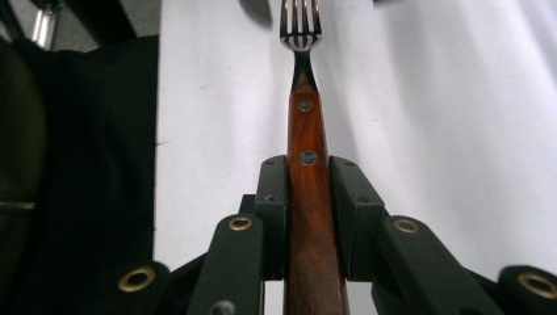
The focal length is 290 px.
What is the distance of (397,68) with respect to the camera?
17.0 cm

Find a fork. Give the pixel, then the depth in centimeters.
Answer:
(305, 151), 9.5 centimeters

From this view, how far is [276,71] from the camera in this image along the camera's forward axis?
0.180 meters

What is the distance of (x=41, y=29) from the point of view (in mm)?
981

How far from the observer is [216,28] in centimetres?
19.7

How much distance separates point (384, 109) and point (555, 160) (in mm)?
86

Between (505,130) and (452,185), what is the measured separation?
0.141 ft

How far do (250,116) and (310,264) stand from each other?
0.388 ft

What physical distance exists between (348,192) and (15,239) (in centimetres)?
24.8

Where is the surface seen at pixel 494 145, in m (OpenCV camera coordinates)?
(0.113, -0.007, 0.149)

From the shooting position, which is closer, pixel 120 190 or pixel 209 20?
pixel 209 20

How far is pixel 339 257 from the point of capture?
0.072 m

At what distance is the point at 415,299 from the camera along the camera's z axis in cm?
4.9

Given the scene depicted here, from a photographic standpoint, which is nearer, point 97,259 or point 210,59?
point 210,59

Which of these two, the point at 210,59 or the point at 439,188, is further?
the point at 210,59

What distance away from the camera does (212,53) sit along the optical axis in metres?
0.191

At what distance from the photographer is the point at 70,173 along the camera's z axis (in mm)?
233

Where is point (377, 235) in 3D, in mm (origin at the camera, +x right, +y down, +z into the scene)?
(24, 19, 69)
